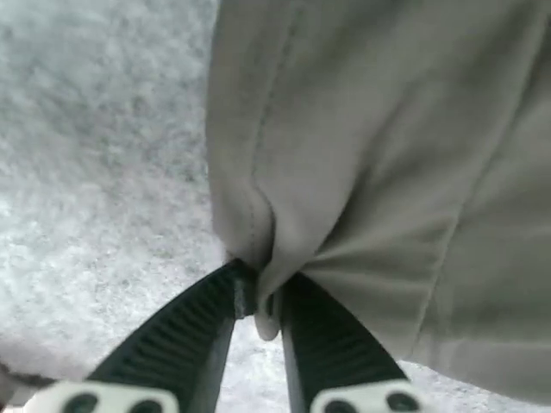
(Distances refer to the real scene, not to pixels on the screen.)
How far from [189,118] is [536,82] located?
2.72 inches

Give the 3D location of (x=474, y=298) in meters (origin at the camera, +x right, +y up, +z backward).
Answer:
(0.055, -0.026, -0.108)

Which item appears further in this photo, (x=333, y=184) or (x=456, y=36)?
(x=333, y=184)

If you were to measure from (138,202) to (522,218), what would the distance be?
0.097 meters

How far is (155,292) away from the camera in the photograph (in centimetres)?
13.3

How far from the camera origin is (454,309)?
0.111 m

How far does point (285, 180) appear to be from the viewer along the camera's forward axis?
0.091 metres

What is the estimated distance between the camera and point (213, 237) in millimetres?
110

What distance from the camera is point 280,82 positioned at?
0.254 feet

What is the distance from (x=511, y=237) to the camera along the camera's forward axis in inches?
3.75

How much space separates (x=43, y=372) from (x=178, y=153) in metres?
0.167

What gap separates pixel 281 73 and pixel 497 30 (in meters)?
0.039

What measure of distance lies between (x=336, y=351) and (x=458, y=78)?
0.064m

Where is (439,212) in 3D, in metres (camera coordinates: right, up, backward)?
(0.039, -0.001, -0.092)

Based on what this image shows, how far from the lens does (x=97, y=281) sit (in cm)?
13.4

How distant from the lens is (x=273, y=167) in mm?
89

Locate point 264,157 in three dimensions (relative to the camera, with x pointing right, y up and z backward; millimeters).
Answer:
(-3, 11, -88)

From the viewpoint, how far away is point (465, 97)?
0.075 metres

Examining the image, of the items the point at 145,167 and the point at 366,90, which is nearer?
the point at 366,90

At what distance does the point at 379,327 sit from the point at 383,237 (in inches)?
1.35
